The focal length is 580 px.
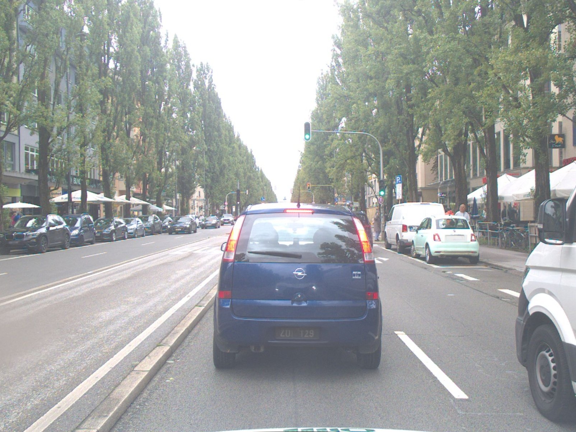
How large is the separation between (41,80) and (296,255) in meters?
39.7

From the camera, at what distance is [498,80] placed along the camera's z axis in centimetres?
1884

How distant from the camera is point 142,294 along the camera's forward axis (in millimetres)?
10288

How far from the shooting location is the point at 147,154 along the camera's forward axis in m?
62.4

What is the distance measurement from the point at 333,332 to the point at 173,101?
7284 centimetres

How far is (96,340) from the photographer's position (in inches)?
257

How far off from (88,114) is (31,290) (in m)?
38.7

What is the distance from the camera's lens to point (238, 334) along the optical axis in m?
5.32

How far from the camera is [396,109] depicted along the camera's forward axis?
5080 cm

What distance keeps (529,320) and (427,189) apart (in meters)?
68.8

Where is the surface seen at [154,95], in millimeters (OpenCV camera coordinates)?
(-14244, -12280, 62444)

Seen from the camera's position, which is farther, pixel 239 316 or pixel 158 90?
pixel 158 90

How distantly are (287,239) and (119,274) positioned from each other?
9364 millimetres

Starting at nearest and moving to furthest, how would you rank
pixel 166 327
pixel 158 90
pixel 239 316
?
pixel 239 316
pixel 166 327
pixel 158 90

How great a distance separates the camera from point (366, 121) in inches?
2045

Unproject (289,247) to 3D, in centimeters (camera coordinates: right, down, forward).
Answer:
(2, 31, 599)

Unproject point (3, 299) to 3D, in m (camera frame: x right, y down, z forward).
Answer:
(-4.84, 1.36, 9.99)

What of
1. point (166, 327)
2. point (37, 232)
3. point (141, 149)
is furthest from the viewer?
point (141, 149)

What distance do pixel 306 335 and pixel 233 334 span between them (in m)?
0.67

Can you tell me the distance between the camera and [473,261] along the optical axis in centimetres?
1825

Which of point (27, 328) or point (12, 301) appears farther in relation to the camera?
point (12, 301)

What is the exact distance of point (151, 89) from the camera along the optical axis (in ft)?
202

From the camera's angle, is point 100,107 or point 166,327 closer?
point 166,327
